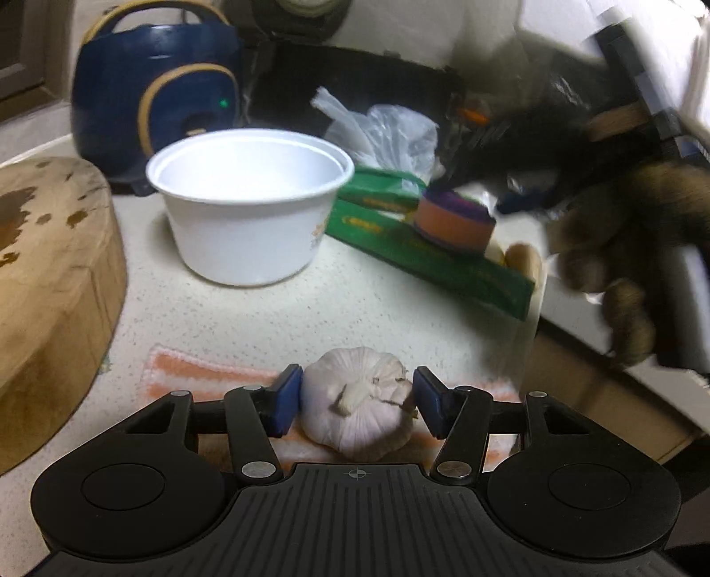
Check which of the spot at pixel (536, 373) and the spot at pixel (352, 397) is farther from the camera.

the spot at pixel (536, 373)

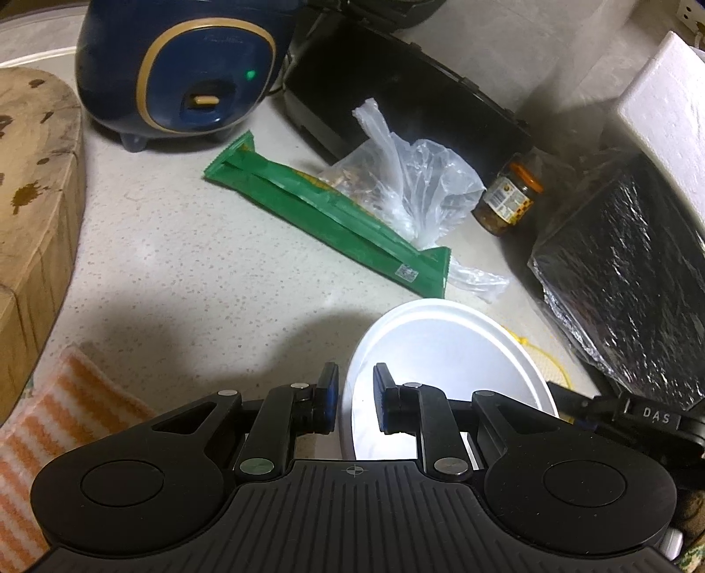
Check which of the spot at pixel (224, 384) and the spot at pixel (600, 169) is farther from the camera.

the spot at pixel (600, 169)

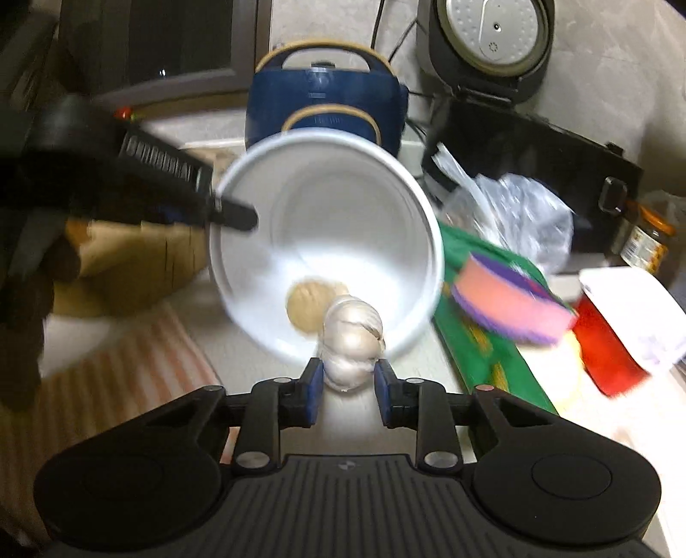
Check which of the spot at pixel (577, 213) and the spot at pixel (404, 155) is farther from the camera.

the spot at pixel (404, 155)

